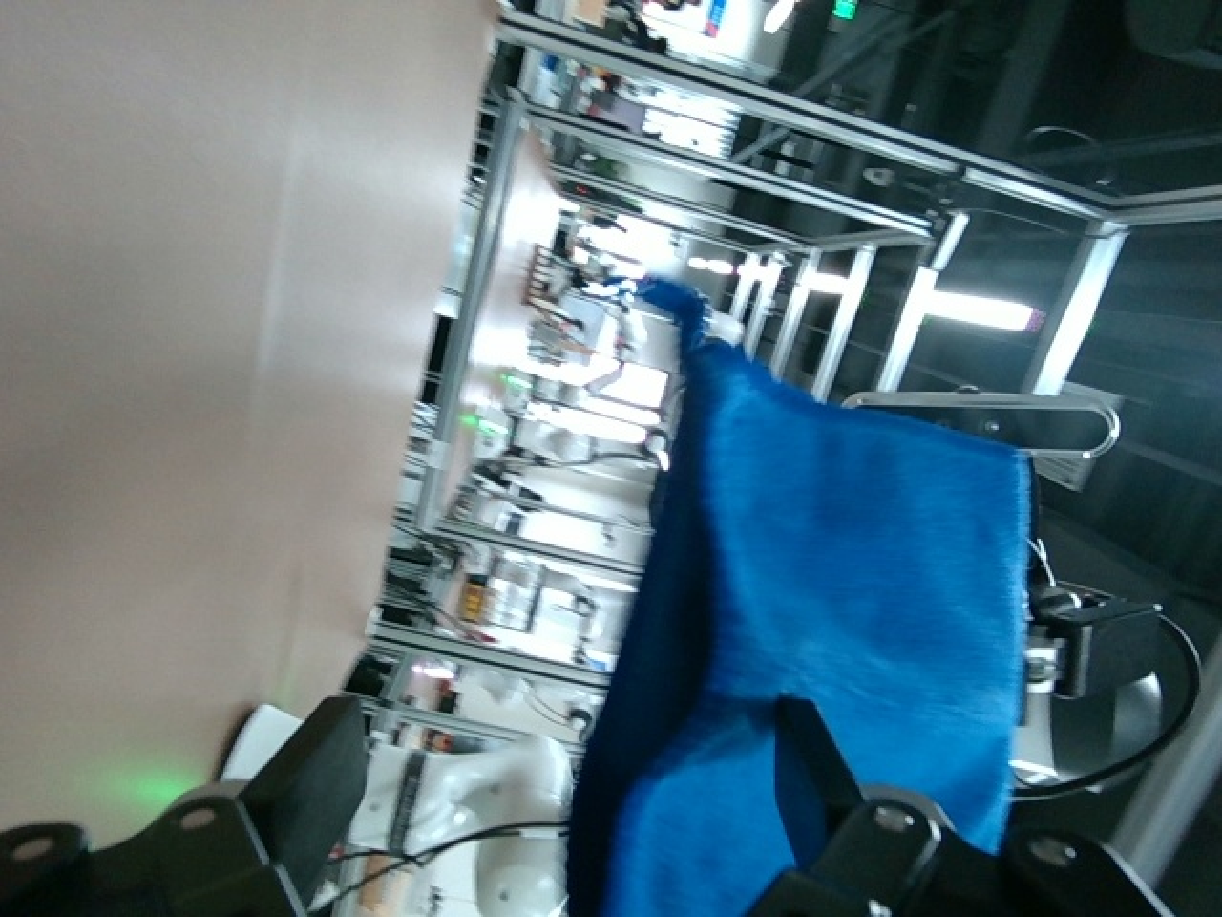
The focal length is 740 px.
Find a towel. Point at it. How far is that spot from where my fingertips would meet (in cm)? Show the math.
Where the fingertips would meet: at (570, 746), depth ≈ 16.4 cm
Towel: at (837, 558), depth ≈ 17.7 cm
Ahead = object depth - fingertip depth = 17.7 - 16.4 = 1.3 cm
Right of the fingertips ≈ 6.3 cm
Down from the fingertips ≈ -4.0 cm
Distance = √(ahead² + right² + down²) = √(1.3² + 6.3² + (-4.0)²) = 7.6 cm
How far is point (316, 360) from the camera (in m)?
0.78
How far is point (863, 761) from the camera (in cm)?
16.8
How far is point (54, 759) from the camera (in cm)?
46.7
